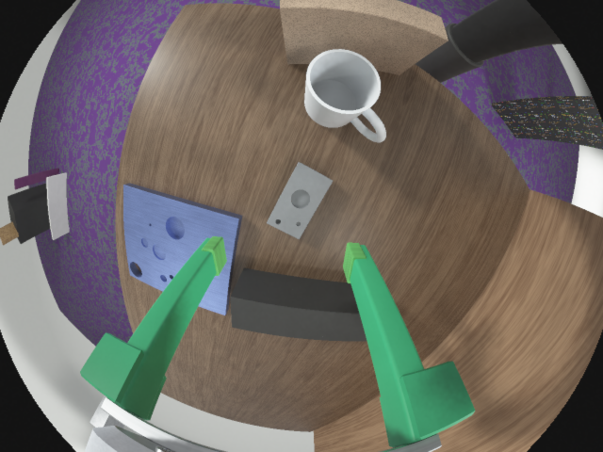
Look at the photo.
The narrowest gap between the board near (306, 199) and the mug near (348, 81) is 5.3 cm.
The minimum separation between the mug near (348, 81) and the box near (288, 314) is 19.9 cm.
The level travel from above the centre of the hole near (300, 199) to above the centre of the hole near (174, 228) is 18.4 cm.
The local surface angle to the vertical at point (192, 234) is 90 deg.
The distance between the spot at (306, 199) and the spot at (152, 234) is 24.2 cm.
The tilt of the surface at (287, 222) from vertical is 90 deg.
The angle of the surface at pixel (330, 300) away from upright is 0 deg.
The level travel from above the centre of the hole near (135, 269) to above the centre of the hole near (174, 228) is 14.8 cm.
